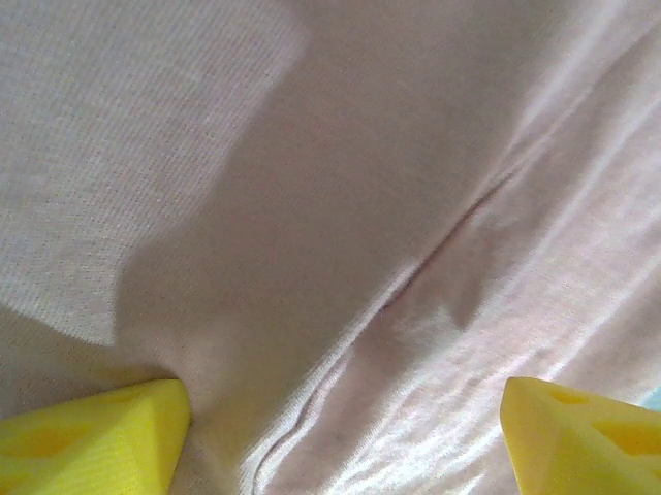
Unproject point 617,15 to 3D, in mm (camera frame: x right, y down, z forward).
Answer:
(56, -47, 80)

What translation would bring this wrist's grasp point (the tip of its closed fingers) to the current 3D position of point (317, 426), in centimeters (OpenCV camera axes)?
(-0.6, 1.3, 1.5)

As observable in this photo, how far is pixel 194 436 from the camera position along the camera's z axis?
0.096 m

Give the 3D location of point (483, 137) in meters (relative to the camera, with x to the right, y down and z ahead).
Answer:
(0.031, -0.023, 0.085)

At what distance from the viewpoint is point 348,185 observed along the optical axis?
0.081 m

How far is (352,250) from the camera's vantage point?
3.49 inches

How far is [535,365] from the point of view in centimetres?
12.8

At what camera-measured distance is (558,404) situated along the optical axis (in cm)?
7.5

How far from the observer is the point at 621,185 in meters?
0.103

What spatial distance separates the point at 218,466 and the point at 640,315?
0.451 feet

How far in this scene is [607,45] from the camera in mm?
83

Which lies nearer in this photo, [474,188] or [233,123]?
[233,123]

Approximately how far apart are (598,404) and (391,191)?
0.056 m

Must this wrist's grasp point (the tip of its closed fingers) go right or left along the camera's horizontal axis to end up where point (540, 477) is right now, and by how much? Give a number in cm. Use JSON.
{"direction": "right", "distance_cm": 3.8}

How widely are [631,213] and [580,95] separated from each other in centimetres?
4.3

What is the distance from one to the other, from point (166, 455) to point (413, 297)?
65 mm

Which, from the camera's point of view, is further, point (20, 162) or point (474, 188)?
point (474, 188)

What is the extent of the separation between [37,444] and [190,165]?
52 millimetres

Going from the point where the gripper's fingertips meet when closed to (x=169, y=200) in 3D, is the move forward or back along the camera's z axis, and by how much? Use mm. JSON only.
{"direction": "back", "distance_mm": 20}

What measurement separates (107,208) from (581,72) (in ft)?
0.319

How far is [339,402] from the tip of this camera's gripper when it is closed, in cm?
1.6

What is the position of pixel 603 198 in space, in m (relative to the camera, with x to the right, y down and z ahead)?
(0.069, -0.013, 0.103)

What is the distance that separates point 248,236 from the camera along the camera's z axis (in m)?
0.080

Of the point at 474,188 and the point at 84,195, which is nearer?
the point at 84,195

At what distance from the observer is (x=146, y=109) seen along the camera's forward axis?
0.065 m
